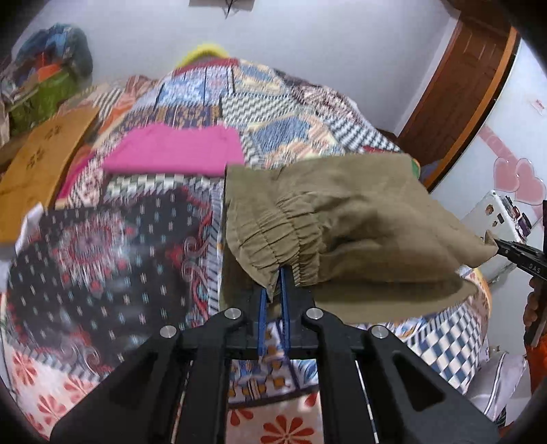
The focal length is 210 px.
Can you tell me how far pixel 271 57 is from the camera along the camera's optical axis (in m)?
1.172

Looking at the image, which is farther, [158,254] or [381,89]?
[381,89]

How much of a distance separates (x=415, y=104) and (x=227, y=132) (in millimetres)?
2354

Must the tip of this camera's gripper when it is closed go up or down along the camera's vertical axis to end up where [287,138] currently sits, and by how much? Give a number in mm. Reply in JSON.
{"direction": "up", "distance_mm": 179}

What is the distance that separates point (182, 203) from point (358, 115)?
597 millimetres

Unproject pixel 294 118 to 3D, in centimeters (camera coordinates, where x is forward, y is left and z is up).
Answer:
(40.6, -4.3, 21.7)

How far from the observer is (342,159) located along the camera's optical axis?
29.4 cm

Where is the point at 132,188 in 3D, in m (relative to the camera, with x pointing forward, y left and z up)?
(0.254, 0.208, 0.048)

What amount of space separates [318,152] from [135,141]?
331 millimetres

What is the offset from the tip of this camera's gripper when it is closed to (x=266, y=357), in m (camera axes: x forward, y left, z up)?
(0.011, 0.007, -0.074)

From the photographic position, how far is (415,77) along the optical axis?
4.655 feet

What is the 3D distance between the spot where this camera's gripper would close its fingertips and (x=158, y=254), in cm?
12.0

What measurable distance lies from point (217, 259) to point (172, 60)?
1.469 m

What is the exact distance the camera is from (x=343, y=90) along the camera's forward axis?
152.5 cm

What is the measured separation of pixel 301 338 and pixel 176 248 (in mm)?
164

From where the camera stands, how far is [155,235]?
0.185 meters

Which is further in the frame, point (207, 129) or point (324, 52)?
point (324, 52)

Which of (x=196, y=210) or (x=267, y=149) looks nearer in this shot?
(x=196, y=210)

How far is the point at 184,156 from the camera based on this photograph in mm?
303

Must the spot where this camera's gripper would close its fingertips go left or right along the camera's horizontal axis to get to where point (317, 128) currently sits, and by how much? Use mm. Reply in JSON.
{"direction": "right", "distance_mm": 87}

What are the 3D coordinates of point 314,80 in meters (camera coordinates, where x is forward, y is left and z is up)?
(1.398, -0.323, 1.137)

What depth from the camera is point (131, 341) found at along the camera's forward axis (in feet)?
0.408

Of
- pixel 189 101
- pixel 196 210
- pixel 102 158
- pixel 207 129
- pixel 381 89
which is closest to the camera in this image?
pixel 196 210

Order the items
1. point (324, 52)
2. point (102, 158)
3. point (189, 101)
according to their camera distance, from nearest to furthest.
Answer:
point (102, 158) < point (189, 101) < point (324, 52)

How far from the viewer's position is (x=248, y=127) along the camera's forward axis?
1.495 ft

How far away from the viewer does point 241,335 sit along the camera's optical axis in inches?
2.78

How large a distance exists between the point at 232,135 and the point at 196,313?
1.070 ft
